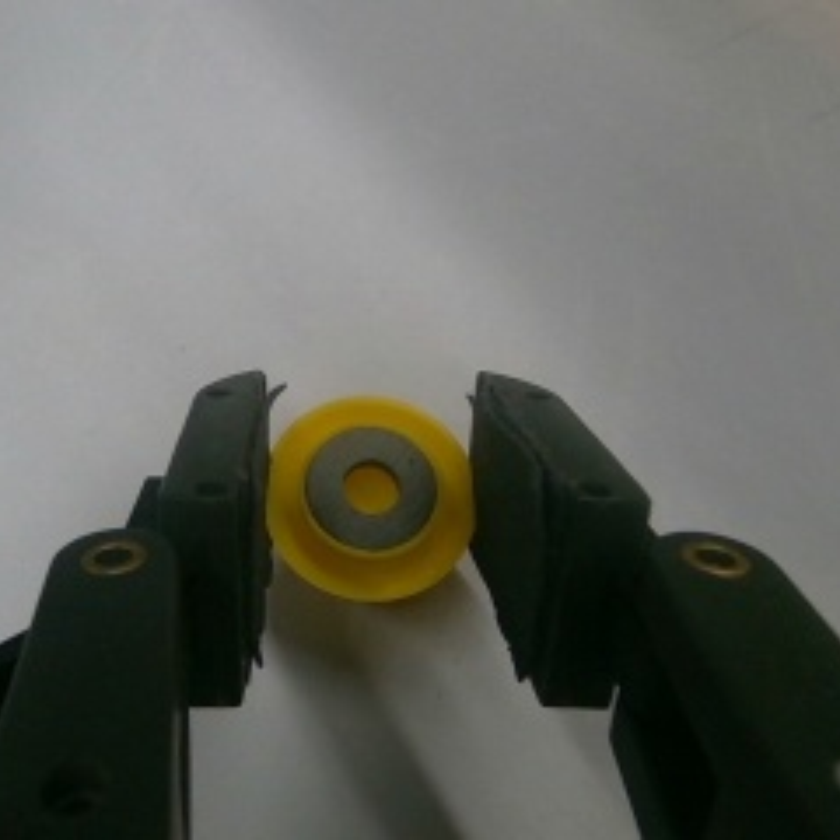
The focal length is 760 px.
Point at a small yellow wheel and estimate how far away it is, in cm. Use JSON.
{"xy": [369, 516], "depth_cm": 8.9}
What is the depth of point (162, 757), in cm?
4.8
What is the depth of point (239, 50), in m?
0.180
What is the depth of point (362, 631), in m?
0.111
